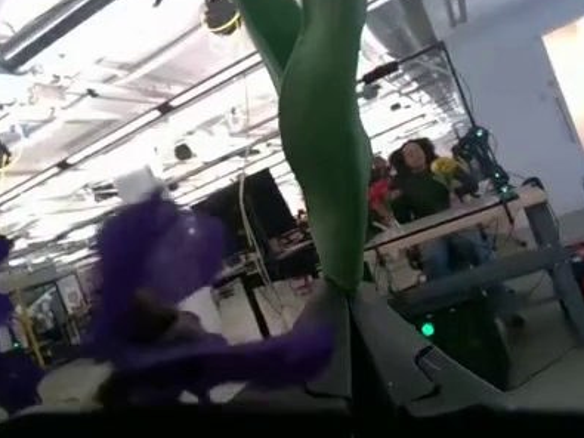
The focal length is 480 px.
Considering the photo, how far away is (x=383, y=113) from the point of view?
4.120 m

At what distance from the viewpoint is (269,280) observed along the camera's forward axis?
264.9 cm

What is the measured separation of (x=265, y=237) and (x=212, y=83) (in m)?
2.024

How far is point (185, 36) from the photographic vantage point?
138.63 inches

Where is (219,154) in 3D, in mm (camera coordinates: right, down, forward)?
(-643, -571, 4258)

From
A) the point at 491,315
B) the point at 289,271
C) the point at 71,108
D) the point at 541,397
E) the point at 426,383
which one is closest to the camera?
the point at 426,383

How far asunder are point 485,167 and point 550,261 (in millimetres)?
749

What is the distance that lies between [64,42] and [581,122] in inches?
164.40

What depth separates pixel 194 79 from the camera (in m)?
4.165

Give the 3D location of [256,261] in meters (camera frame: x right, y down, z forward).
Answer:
(-0.196, 0.235, 2.655)

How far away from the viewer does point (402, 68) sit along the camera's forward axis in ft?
13.186

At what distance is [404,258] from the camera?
2.705 metres

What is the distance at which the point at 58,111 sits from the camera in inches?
149.85

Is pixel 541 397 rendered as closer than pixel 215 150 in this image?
Yes

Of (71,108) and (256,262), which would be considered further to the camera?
(71,108)

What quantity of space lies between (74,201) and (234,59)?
189.3cm

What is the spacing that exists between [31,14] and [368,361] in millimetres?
3483

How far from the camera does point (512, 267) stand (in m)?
2.457

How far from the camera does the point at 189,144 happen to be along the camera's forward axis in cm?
428.0

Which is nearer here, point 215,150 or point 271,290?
point 271,290

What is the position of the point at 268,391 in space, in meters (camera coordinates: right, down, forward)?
(-0.003, 0.022, 0.060)

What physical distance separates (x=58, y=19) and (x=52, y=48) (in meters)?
0.217

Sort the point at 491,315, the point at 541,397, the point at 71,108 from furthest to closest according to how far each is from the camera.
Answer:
the point at 71,108 → the point at 491,315 → the point at 541,397
